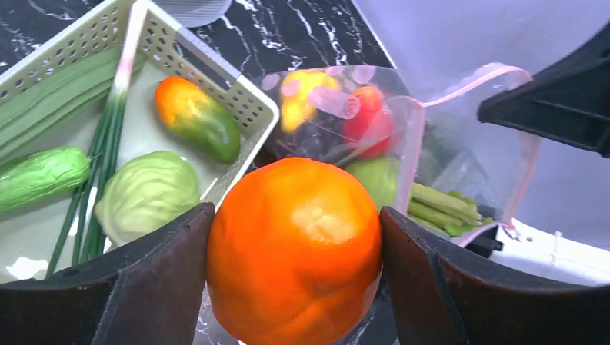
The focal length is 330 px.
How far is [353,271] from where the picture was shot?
3.81 inches

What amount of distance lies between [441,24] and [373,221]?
487mm

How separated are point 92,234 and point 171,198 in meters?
0.075

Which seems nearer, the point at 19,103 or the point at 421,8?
the point at 19,103

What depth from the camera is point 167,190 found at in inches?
10.37

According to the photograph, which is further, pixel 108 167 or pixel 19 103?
pixel 108 167

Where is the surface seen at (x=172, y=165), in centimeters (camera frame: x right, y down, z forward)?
(-11.0, -0.6, 27.6)

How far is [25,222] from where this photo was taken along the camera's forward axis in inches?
10.55

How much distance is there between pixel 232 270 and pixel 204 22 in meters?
0.316

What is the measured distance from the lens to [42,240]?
27.2cm

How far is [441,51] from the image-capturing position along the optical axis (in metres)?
0.490

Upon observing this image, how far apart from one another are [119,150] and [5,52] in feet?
0.406

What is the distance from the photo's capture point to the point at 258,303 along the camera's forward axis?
95 millimetres

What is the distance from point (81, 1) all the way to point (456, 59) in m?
0.477

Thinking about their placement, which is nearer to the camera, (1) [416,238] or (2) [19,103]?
(1) [416,238]

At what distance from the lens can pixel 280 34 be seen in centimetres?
38.9

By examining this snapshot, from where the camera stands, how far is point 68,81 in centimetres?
23.3

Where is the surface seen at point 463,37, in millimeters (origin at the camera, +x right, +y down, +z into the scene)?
(236, -202, 494)

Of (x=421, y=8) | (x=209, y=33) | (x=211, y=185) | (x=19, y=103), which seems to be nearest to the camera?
(x=19, y=103)

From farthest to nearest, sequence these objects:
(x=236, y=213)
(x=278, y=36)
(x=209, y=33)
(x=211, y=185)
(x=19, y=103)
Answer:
(x=278, y=36)
(x=209, y=33)
(x=211, y=185)
(x=19, y=103)
(x=236, y=213)

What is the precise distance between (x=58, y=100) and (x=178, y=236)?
0.213m

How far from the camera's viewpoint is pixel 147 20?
0.876 ft

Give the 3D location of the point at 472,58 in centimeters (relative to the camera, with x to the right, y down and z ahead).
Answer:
(25.1, -17.0, 49.7)
